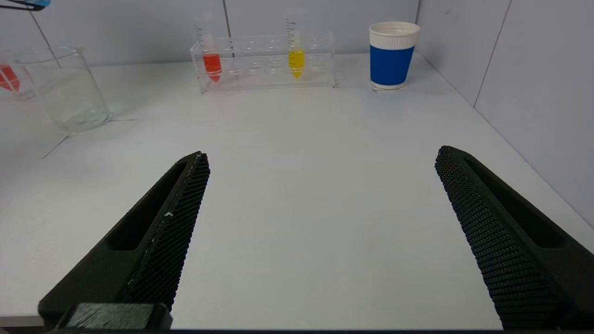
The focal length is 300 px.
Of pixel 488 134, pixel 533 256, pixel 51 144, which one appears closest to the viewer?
pixel 533 256

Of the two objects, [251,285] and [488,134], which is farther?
[488,134]

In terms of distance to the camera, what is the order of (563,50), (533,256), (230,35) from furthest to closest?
(230,35)
(563,50)
(533,256)

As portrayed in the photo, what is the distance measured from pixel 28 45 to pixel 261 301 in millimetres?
796

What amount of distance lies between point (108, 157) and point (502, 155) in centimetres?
48.3

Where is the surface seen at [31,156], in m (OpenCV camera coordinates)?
(-0.353, -0.019, 0.396)

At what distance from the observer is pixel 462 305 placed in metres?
0.213

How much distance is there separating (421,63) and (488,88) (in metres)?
0.211

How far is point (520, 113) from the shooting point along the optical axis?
1.130 ft

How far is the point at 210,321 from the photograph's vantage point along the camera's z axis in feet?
0.702

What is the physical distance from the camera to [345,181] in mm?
326

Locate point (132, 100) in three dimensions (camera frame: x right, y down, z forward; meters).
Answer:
(-0.290, -0.123, 0.522)

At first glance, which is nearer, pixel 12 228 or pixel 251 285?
pixel 251 285

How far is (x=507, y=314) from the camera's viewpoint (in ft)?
0.256

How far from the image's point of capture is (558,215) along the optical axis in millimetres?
275

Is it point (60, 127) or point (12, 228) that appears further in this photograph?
point (60, 127)

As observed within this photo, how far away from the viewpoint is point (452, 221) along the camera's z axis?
10.84 inches

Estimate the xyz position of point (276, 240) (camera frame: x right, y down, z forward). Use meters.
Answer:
(-0.020, 0.062, 0.268)

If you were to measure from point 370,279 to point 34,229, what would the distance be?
1.052 feet

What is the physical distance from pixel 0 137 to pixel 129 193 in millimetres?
286

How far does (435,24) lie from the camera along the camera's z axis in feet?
1.809

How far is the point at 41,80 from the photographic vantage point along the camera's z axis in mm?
391

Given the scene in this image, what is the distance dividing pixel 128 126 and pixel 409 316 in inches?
17.33
